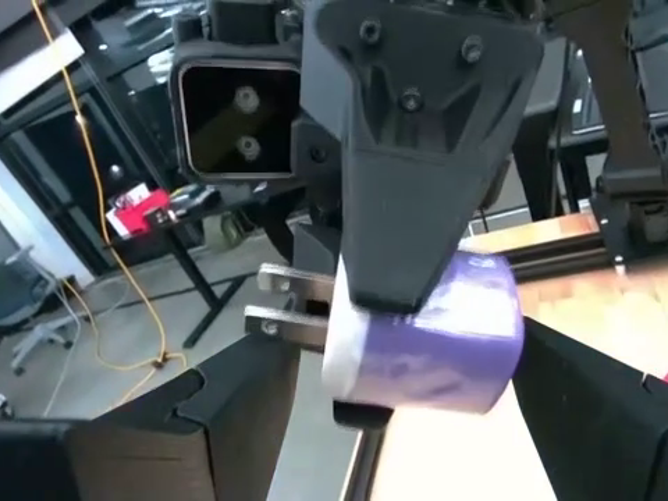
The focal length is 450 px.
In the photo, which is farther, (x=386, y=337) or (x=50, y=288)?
(x=50, y=288)

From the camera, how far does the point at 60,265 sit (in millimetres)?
4588

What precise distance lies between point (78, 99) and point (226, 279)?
212.9 cm

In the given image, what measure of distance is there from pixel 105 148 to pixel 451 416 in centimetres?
445.5

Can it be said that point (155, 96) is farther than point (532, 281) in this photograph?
Yes

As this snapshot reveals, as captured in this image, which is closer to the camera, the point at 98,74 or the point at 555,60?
the point at 555,60

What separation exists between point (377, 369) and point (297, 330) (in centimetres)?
2.4

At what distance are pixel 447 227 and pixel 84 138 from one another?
4.896m

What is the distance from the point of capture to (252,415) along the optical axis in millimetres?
75

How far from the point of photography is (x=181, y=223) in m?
2.450

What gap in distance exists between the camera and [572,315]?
0.579 meters

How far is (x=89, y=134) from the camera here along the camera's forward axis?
4172mm

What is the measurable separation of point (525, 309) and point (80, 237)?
16.482 feet

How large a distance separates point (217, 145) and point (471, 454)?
448 millimetres

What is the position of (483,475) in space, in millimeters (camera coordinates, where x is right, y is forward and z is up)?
(154, 448, -231)

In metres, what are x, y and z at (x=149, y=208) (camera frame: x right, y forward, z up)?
(-1.029, 2.588, 0.237)

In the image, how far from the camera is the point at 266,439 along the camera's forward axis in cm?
8.3

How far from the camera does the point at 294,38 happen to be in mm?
149

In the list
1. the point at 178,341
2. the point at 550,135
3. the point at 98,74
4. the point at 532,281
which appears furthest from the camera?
the point at 98,74

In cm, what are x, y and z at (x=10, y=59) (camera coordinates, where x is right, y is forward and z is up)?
(-273.0, 396.4, 161.9)

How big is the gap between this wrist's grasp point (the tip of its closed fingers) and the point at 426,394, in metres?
0.023

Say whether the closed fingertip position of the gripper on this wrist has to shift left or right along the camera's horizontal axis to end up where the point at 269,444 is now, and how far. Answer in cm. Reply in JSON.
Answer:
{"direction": "left", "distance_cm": 2.9}

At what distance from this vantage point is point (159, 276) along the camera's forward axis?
4.317 metres

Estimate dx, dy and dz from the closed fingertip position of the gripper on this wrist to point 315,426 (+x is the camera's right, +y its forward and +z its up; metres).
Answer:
(-0.090, 1.720, -0.696)

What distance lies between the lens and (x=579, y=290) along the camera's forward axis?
2.010 ft

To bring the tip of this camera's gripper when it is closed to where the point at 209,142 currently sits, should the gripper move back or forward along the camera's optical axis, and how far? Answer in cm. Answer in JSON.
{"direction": "forward", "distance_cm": 5.0}

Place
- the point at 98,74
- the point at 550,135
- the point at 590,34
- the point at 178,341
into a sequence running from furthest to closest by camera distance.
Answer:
the point at 98,74, the point at 178,341, the point at 550,135, the point at 590,34
